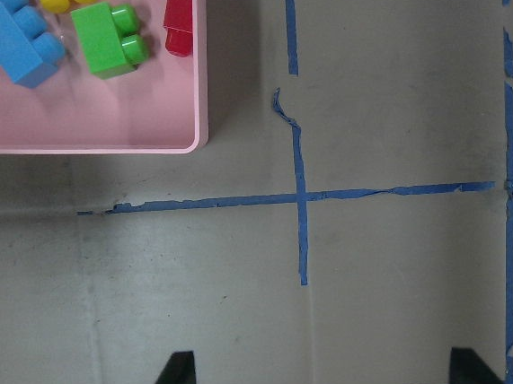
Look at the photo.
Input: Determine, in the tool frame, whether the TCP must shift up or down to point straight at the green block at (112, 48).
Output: up
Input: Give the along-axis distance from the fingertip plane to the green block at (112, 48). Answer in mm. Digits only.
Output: 277
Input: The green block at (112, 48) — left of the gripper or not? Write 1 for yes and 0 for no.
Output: 1
